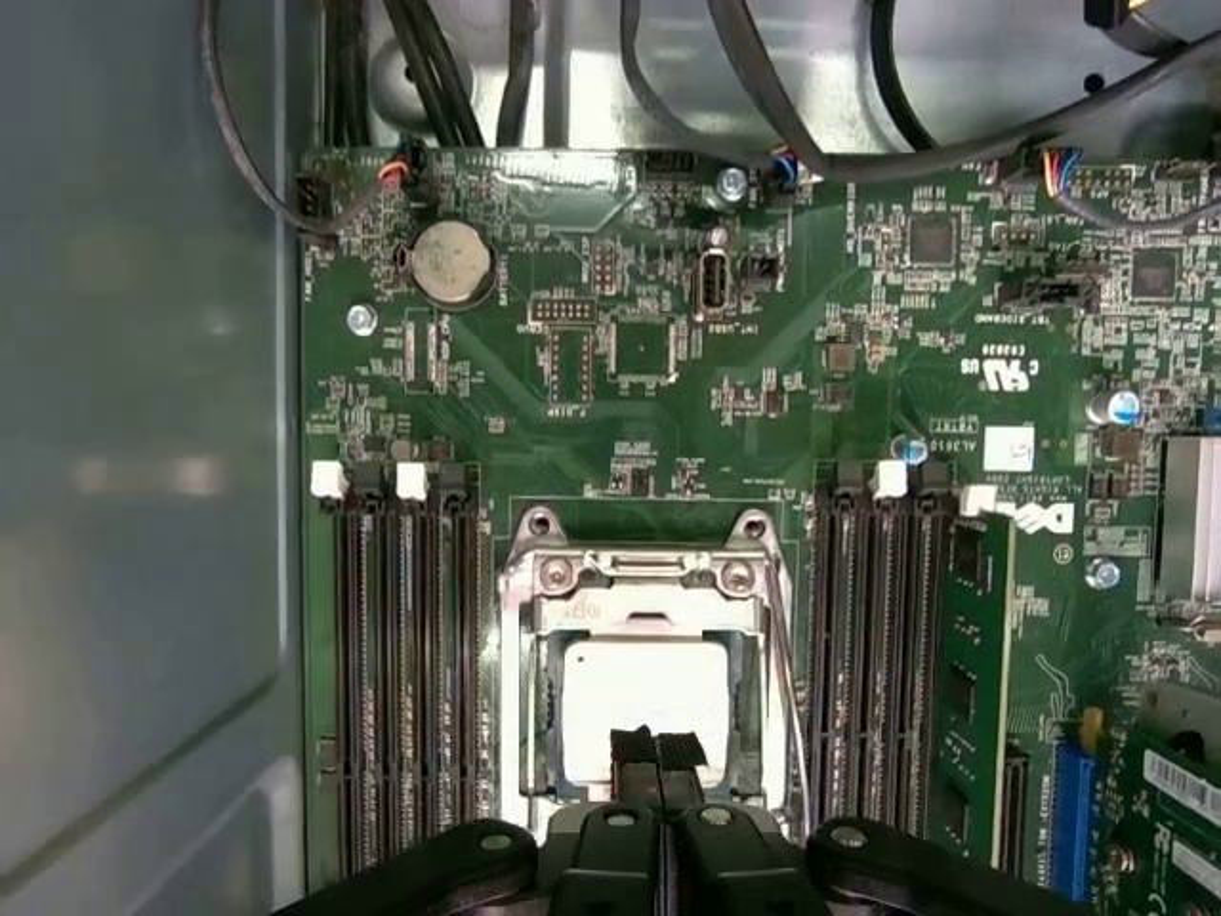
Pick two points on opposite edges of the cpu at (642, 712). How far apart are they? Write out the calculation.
True span ≈ 4.3 cm
Edge pixels: (561, 712), (729, 712)
Span in the image = 729 - 561 = 168 px
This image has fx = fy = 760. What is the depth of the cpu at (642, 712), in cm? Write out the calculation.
Distance from the camera = focal length × true span / span in the image = 760 × 4.3 / 168 = 19.5 cm
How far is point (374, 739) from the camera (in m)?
0.198
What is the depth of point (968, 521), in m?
0.182
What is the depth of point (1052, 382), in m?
0.195
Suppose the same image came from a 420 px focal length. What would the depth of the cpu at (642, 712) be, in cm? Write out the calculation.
Distance from the camera = focal length × true span / span in the image = 420 × 4.3 / 168 = 10.8 cm
